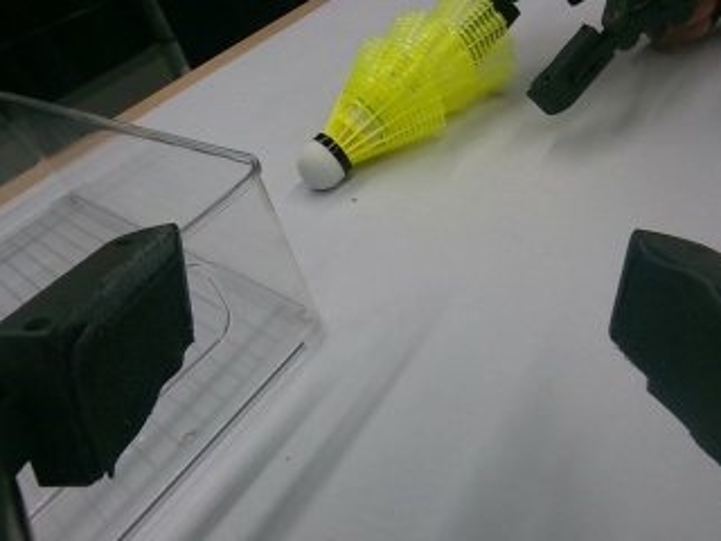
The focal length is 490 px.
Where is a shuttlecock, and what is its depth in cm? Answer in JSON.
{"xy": [438, 61], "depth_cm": 26.7}
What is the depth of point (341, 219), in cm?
25.4
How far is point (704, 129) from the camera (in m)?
0.241
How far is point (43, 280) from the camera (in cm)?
27.4
